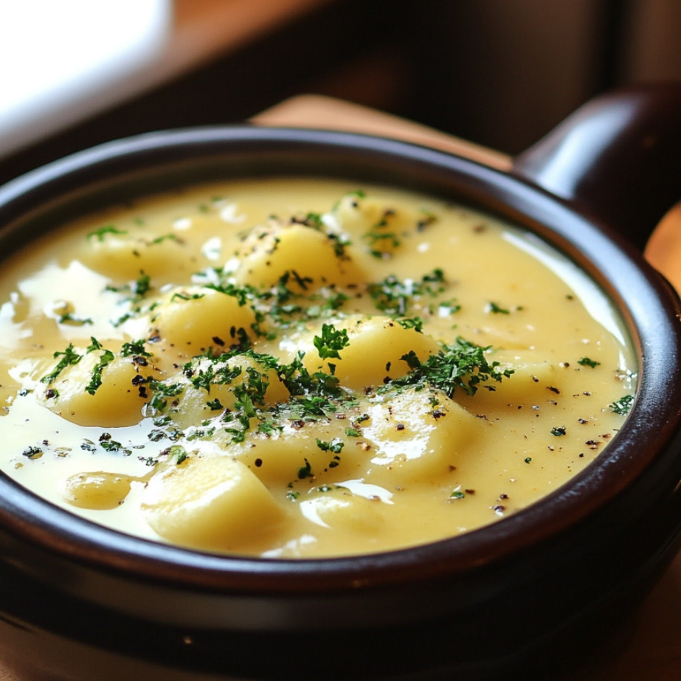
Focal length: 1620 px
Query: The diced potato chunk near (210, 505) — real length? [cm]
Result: 2.4 centimetres
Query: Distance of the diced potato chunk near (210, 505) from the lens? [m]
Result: 0.276 metres
